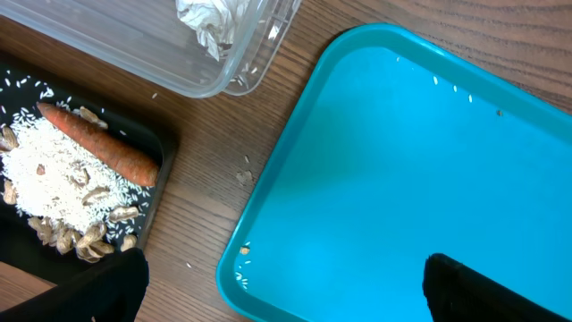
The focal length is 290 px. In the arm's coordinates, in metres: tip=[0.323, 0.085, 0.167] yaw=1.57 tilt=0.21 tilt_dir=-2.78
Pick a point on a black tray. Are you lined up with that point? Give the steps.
Black tray: at (37, 258)
Going straight down, the gripper lands at: (301, 149)
Error right in the image ≈ -0.276 m
Error up in the image ≈ -0.124 m
Image right, in the arm's axes = (cos(yaw), sin(yaw)) = (cos(1.57), sin(1.57)) = (0.001, 1.000)
Image up, in the arm's axes = (-sin(yaw), cos(yaw)) = (-1.000, 0.001)
Move = error right × image right + error up × image up = -0.276 × (0.001, 1.000) + (-0.124) × (-1.000, 0.001) = (0.124, -0.276) m
Target = tip + move = (0.323, 0.085) + (0.124, -0.276) = (0.447, -0.191) m
Length of the move = √(0.124² + (-0.276)²) = 0.303 m
Lined up (within 0.02 m)? 0.303 ≥ 0.02, so no
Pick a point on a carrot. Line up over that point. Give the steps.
Carrot: at (121, 156)
Going straight down, the gripper lands at: (301, 149)
Error right in the image ≈ -0.154 m
Error up in the image ≈ -0.005 m
Image right, in the arm's axes = (cos(yaw), sin(yaw)) = (cos(1.57), sin(1.57)) = (0.001, 1.000)
Image up, in the arm's axes = (-sin(yaw), cos(yaw)) = (-1.000, 0.001)
Move = error right × image right + error up × image up = -0.154 × (0.001, 1.000) + (-0.005) × (-1.000, 0.001) = (0.005, -0.154) m
Target = tip + move = (0.323, 0.085) + (0.005, -0.154) = (0.328, -0.069) m
Length of the move = √(0.005² + (-0.154)²) = 0.154 m
Lined up before the move (within 0.02 m)? 0.154 ≥ 0.02, so no
